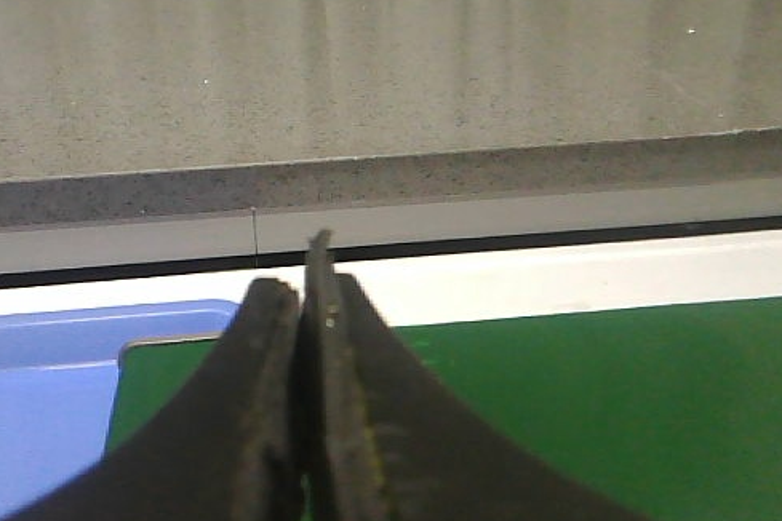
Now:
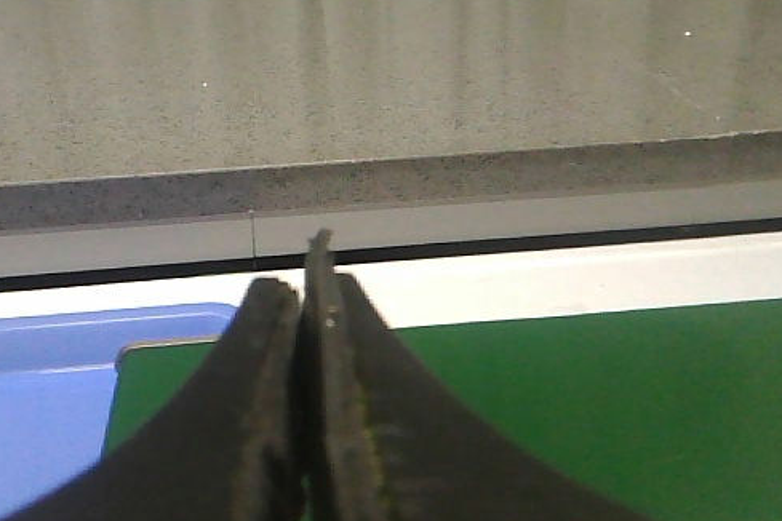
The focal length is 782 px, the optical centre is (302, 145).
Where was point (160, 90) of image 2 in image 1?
[162, 87]
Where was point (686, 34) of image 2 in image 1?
[690, 31]
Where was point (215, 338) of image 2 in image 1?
[215, 335]
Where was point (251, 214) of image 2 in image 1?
[253, 212]
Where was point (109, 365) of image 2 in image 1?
[110, 362]
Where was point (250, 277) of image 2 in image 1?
[250, 275]
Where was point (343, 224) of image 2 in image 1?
[344, 222]
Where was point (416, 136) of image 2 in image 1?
[418, 133]
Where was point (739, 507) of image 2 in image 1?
[744, 506]
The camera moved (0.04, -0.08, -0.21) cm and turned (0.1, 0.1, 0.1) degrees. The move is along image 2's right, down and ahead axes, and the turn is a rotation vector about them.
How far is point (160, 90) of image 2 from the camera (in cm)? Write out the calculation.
Same point in image 1: (162, 87)
Lens distortion: small
With the camera's turn undone = (162, 87) rotated by (-0.1, -0.1, -0.1) degrees = (161, 89)
Shift in x = 161 - 160 = 1 px, too small to triangulate
Estimated depth ~ 76.4 cm
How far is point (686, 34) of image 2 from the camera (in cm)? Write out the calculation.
Same point in image 1: (690, 31)
Lens distortion: small
With the camera's turn undone = (690, 31) rotated by (-0.1, -0.1, -0.1) degrees = (688, 32)
Shift in x = 688 - 686 = 2 px, too small to triangulate
Estimated depth ~ 84.7 cm
